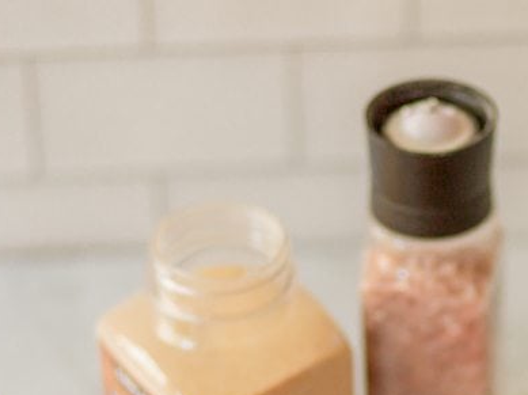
Q: The black grinder cap located at (433, 173) to the glass bottle with beige powder located at (216, 387), how far? [centimetres]
A: 9.6
Q: Looking at the picture, what's the actual width of the black grinder cap? [centimetres]
A: 5.0
Q: Please tell me the depth of the black grinder cap as seen from the camera. [centimetres]
A: 86.3
